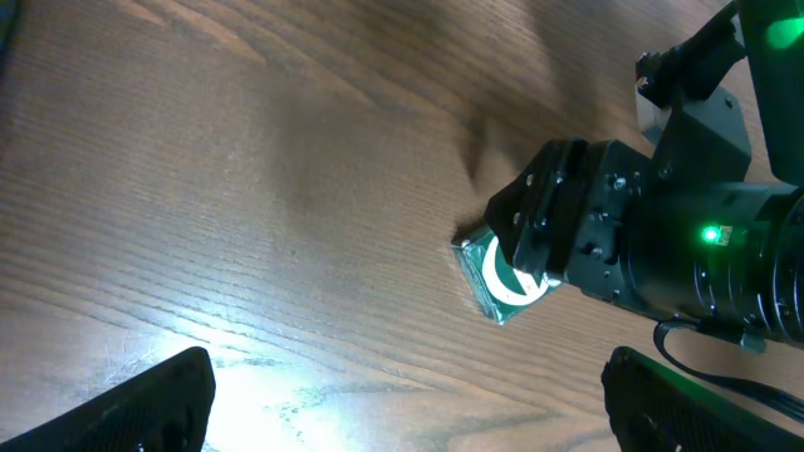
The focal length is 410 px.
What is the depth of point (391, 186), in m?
0.28
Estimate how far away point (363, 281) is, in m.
0.28
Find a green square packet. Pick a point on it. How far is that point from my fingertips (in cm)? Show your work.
Where the fingertips would meet: pixel (400, 371), depth ≈ 9.5 cm
Green square packet: pixel (506, 289), depth ≈ 28.0 cm
Ahead = object depth − fingertip depth = 28.0 − 9.5 = 18.5 cm
Right of the fingertips ≈ 7.1 cm
Down from the fingertips ≈ 0.9 cm
Distance = √(ahead² + right² + down²) = √(18.5² + 7.1² + 0.9²) = 19.8 cm
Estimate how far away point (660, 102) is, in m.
0.19
